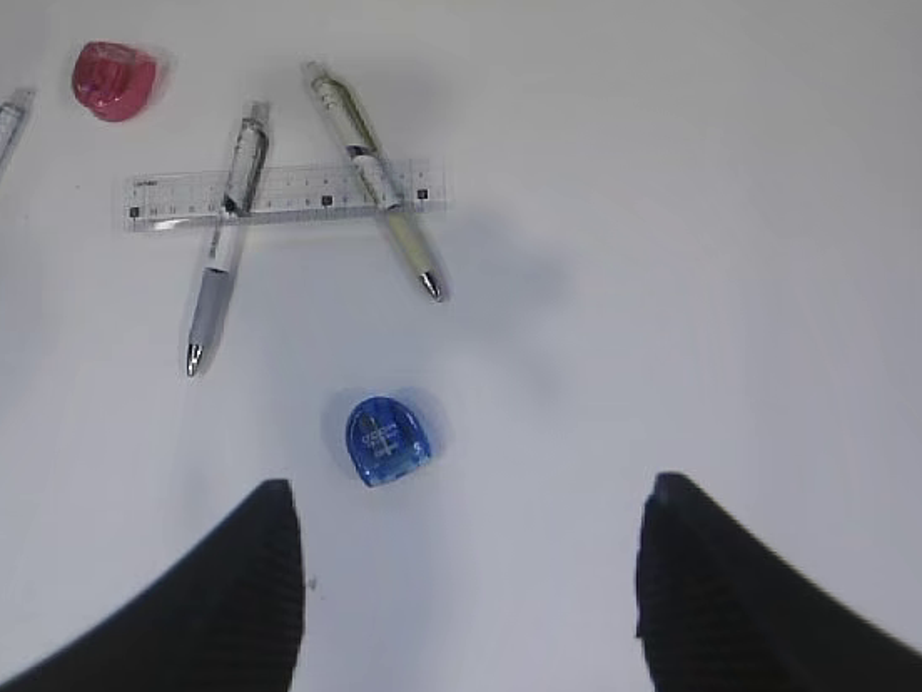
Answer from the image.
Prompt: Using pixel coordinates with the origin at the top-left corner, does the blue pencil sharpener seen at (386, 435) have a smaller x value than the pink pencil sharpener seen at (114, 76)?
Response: no

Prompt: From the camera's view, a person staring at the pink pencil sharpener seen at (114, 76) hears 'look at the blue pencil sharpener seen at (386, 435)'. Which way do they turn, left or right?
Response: right

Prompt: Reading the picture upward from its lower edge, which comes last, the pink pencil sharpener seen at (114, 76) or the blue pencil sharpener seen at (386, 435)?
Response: the pink pencil sharpener

